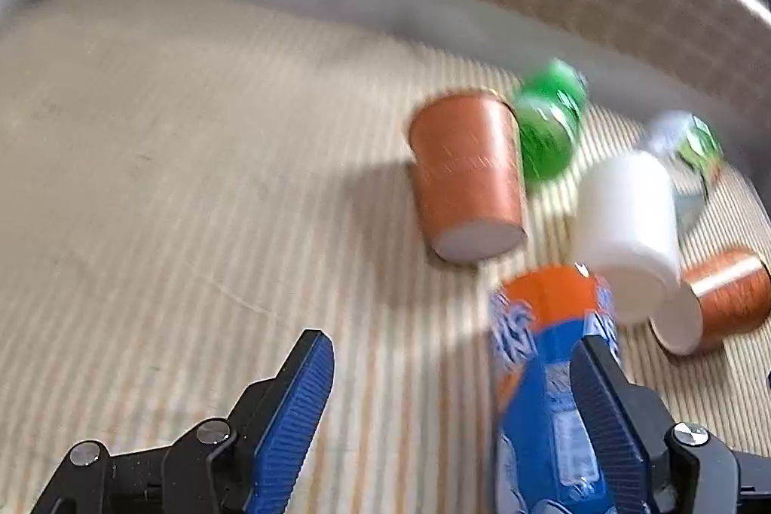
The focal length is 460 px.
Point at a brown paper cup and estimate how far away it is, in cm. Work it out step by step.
Position in the image: (466, 136)
Edges: (457, 93), (478, 260)
Span in pixels = sqrt((478 - 457)^2 + (260 - 93)^2) = 168 px
True span: about 9.6 cm
Depth = focal length * true span / span in pixels = 460 * 9.6 / 168 = 26.3 cm
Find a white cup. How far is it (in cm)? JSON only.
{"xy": [625, 231], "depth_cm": 24.7}
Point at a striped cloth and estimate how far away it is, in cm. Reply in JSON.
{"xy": [164, 180], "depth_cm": 22.4}
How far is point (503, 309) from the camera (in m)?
0.212
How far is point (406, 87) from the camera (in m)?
0.363
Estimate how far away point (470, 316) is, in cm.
25.0
